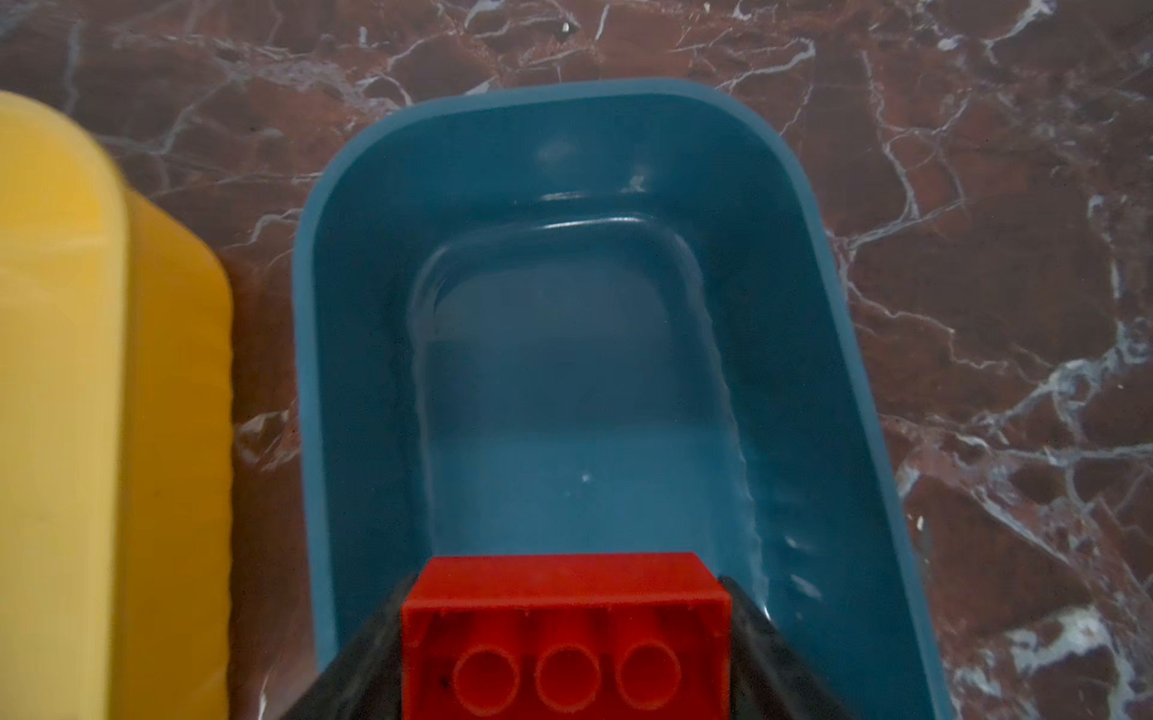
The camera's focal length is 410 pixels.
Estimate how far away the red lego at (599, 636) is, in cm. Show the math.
Physical span ~ 5.8 cm
Edge pixels: (402, 636), (729, 636)
Span in the image = 729 - 402 = 327 px
Distance = focal length * physical span / span in the image = 410 * 5.8 / 327 = 7.3 cm
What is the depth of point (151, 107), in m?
0.189
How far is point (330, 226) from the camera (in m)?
0.124
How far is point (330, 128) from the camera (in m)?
0.195
